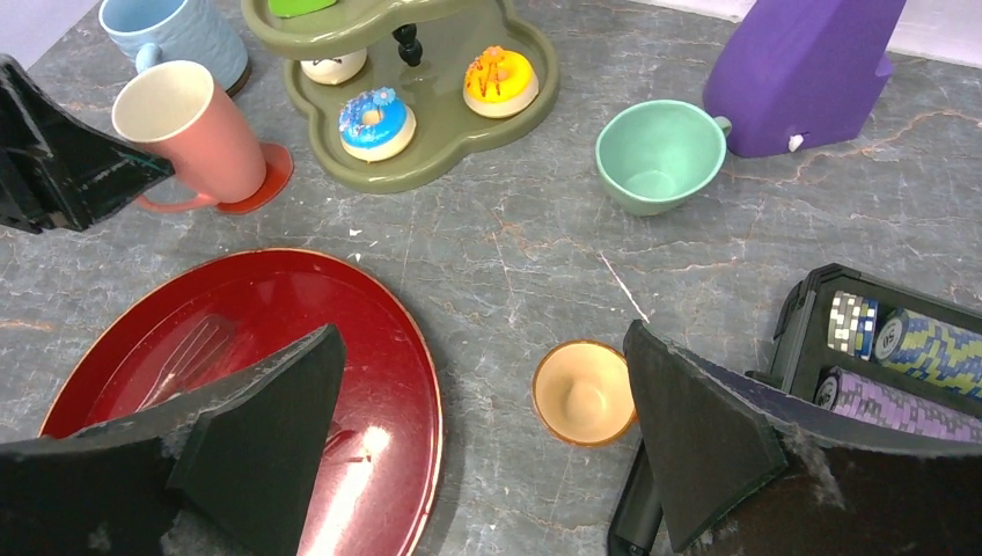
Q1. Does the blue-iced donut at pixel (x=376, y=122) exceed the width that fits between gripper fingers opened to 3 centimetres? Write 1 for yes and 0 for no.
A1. 1

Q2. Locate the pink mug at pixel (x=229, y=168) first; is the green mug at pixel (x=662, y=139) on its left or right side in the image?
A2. Right.

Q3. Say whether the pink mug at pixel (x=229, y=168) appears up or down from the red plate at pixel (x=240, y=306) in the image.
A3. Up.

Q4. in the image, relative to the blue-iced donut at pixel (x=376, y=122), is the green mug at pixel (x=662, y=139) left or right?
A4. Right.

